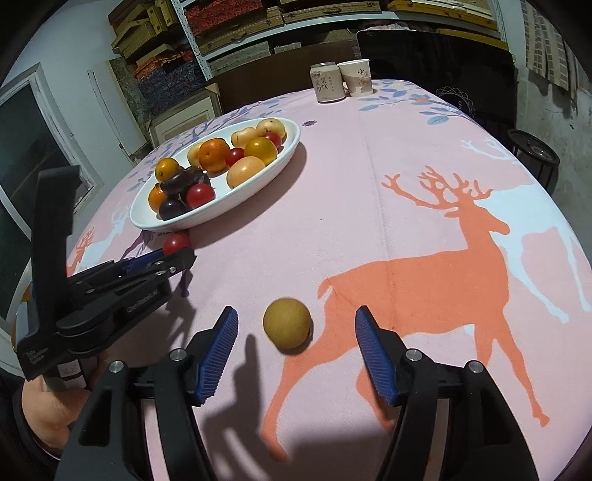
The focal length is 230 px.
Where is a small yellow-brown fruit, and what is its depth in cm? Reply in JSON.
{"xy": [288, 325], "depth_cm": 10.9}
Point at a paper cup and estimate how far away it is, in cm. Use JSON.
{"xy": [357, 78], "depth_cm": 35.9}
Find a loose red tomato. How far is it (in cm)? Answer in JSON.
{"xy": [177, 242], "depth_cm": 19.2}
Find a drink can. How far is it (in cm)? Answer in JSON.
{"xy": [328, 82], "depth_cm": 36.9}
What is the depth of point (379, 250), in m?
0.153
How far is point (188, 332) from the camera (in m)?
0.153
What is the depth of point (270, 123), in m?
0.269
